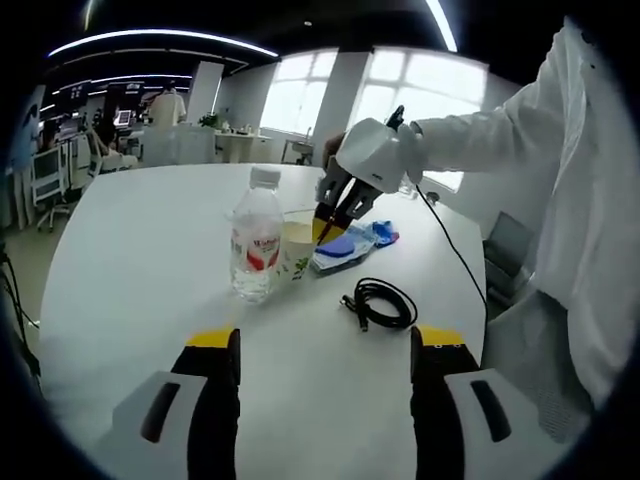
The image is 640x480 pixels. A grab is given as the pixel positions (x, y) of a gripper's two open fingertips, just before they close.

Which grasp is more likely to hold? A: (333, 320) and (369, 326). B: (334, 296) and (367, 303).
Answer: B

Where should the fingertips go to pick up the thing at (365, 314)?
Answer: [[391, 340], [394, 307]]

